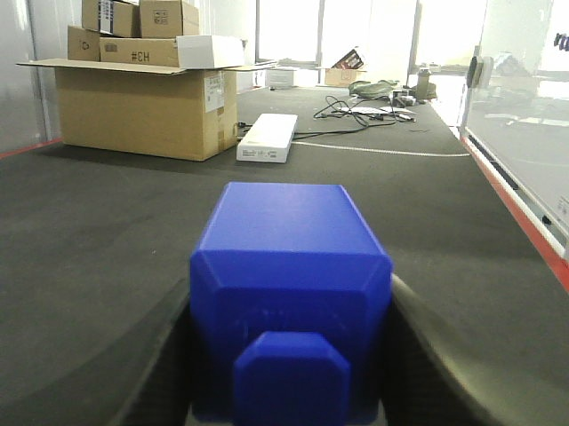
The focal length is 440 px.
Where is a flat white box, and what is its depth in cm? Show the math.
Pixel: (268, 137)
Endpoints: (242, 136), (291, 139)
Span in the image = sqrt((291 - 242)^2 + (139 - 136)^2) = 49 px
Physical span: about 14.7 cm
Depth = focal length * physical span / span in the image = 440 * 14.7 / 49 = 132.0 cm
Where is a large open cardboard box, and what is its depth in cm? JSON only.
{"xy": [134, 110], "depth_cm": 119.6}
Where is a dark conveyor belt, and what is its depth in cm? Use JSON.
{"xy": [99, 231], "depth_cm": 75.7}
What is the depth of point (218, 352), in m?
0.096
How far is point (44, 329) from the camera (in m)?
0.502
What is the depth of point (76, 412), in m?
0.064
